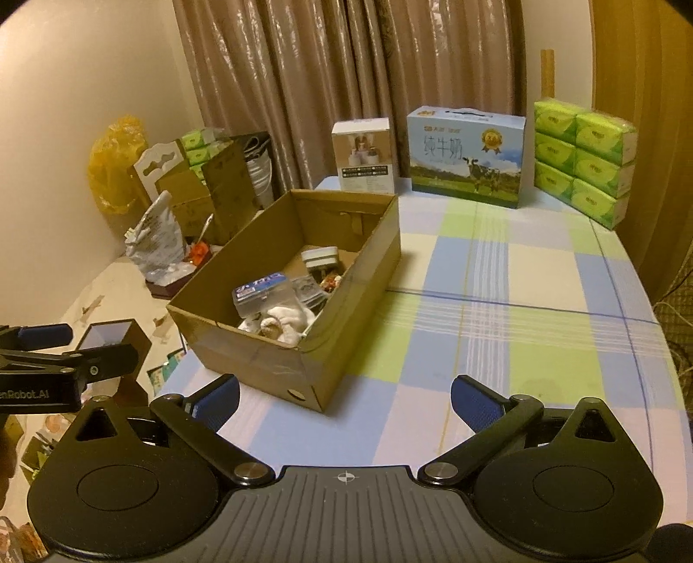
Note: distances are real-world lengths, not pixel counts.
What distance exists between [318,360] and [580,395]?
346 mm

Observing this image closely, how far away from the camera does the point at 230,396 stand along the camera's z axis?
0.358 feet

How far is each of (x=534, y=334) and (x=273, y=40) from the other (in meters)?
1.760

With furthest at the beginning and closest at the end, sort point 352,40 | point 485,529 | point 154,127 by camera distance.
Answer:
point 154,127 > point 352,40 > point 485,529

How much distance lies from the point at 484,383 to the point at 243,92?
1.909 meters

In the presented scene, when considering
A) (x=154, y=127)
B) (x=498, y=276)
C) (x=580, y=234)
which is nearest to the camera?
(x=498, y=276)

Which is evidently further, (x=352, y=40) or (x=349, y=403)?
(x=352, y=40)

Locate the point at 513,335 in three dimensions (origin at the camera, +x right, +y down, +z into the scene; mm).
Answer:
(247, 52, 429)

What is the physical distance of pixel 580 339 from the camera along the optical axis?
0.395 m

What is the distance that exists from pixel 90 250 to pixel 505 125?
1806mm

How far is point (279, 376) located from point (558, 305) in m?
0.443

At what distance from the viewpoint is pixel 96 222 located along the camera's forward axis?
1.284 metres

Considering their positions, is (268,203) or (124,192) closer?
(124,192)

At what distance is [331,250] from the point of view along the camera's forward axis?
0.547 metres

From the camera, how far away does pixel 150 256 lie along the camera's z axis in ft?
3.578

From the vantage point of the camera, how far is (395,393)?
39.7 centimetres

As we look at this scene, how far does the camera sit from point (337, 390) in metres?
0.412

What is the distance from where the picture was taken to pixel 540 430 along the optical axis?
0.075m

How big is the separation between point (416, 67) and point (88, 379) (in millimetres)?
1673

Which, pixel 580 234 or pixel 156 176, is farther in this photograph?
pixel 156 176

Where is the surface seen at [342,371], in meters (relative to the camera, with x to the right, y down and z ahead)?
(-0.002, 0.094, 0.421)

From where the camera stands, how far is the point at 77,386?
118mm

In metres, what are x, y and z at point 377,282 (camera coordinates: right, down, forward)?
(0.049, -0.027, 0.485)
